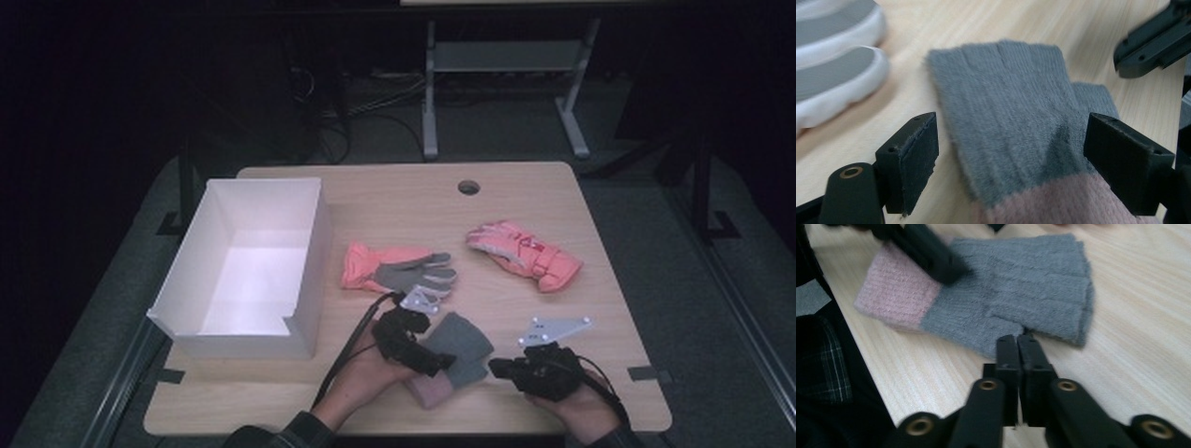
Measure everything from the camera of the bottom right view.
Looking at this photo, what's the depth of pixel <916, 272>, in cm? 14.6 cm.
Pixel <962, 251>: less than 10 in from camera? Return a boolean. True
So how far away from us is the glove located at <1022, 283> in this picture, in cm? 15.1 cm.
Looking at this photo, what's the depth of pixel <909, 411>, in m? 0.141 m.
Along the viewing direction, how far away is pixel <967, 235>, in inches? 8.3 in.
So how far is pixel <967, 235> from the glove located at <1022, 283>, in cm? 10.0 cm.
